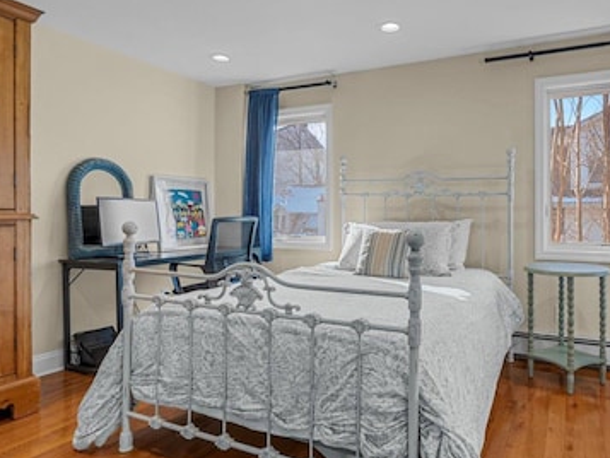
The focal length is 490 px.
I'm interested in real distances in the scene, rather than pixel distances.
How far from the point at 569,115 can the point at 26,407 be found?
391 centimetres

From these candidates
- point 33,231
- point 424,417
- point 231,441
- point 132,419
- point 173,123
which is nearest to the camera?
point 424,417

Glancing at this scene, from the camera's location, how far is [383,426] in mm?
1695

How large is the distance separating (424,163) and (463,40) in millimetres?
980

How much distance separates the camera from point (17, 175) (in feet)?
9.41

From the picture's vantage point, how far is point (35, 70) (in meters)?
3.49

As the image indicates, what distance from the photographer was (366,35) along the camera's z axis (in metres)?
3.38

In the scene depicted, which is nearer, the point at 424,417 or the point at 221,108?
the point at 424,417

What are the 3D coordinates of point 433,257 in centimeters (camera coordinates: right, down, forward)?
(88, 19, 321)

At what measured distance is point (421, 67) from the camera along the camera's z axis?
12.7ft

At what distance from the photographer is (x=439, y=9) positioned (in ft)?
9.55

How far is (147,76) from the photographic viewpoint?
14.1ft

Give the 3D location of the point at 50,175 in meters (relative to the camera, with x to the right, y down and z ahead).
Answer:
(-1.72, -0.38, 3.62)

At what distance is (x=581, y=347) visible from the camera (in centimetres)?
327

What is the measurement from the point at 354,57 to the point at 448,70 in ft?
2.50

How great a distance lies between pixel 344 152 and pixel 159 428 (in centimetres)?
263

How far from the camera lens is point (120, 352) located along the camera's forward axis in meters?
2.42

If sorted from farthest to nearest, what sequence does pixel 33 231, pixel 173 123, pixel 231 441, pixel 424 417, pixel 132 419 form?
pixel 173 123 > pixel 33 231 > pixel 132 419 > pixel 231 441 > pixel 424 417

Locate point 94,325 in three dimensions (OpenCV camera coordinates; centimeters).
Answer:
(-153, 71, 390)

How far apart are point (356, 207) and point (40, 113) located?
2393 millimetres

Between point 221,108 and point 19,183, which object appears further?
point 221,108

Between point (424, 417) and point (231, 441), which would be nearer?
point (424, 417)

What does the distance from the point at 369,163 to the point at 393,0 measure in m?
1.53
